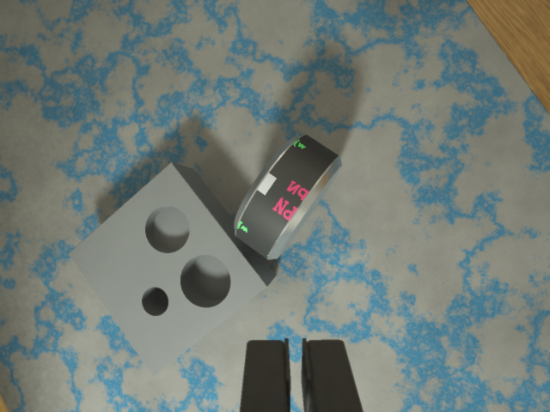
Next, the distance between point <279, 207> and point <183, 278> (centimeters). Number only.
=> 10.7
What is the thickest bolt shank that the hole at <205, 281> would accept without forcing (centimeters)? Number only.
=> 3.8
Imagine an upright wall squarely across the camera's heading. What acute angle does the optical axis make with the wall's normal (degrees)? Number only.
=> 81
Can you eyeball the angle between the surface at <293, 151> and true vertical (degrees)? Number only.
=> 53
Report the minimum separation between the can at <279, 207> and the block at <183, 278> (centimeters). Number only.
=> 0.6
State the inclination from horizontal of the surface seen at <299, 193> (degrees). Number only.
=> 10
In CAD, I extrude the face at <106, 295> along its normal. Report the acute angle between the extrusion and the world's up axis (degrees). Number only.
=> 0
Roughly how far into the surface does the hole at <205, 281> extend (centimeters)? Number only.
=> 2.0
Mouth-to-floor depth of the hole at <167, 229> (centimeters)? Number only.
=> 1.1
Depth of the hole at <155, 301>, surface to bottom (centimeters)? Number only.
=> 2.3
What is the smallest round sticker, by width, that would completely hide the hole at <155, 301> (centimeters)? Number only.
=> 2.1
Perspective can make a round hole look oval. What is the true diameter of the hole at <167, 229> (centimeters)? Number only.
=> 3.5
